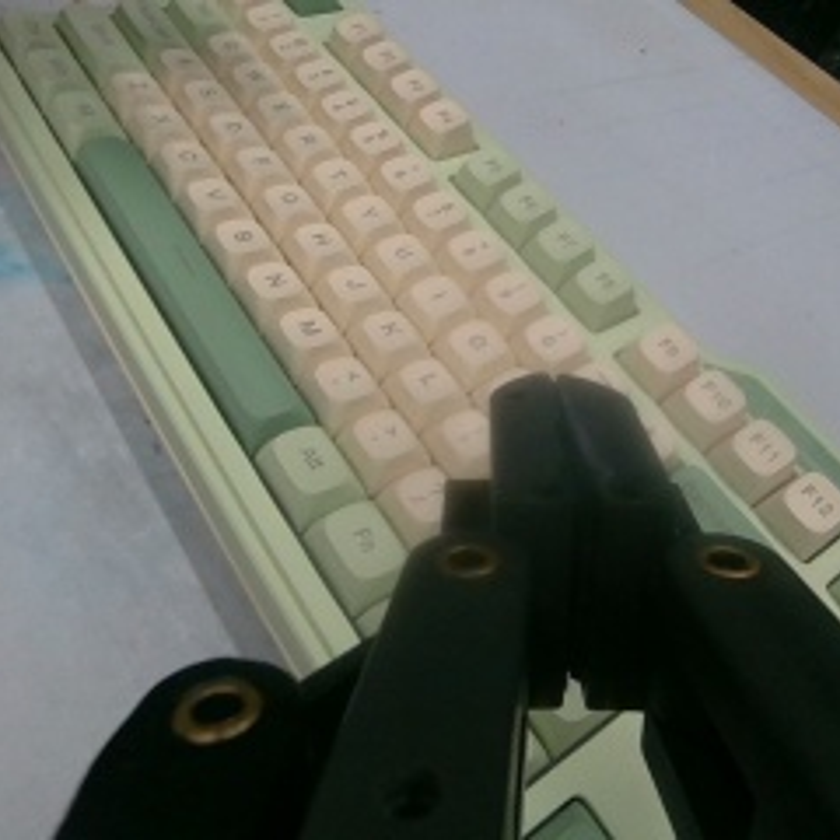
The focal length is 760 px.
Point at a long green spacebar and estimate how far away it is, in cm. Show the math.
Location: (260, 400)
Edge pixels: (157, 310), (216, 272)
Size in the image = √((216 − 157)² + (310 − 272)²) = 70 px
True size ≈ 1.8 cm
Distance from the camera = focal length × true size ÷ size in the image = 760 × 1.8 ÷ 70 = 19.5 cm
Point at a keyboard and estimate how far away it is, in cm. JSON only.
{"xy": [330, 264], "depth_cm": 21.4}
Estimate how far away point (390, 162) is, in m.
0.240
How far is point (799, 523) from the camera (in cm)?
18.9
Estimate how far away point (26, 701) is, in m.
0.157
